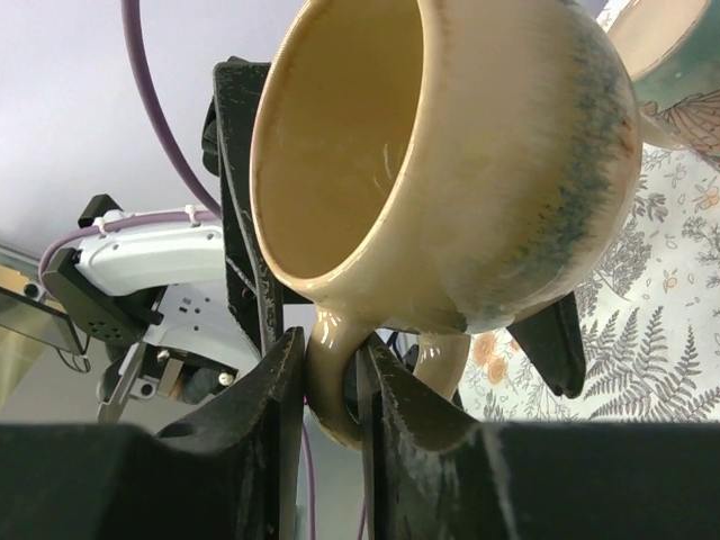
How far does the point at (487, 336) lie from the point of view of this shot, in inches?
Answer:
21.6in.
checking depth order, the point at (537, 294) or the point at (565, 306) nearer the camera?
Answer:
The point at (537, 294).
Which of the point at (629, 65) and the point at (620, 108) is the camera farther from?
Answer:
The point at (629, 65).
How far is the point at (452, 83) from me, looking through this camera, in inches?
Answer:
3.6in.
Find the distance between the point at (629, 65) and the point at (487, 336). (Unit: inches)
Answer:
12.8in.
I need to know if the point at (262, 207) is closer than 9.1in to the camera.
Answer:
Yes.
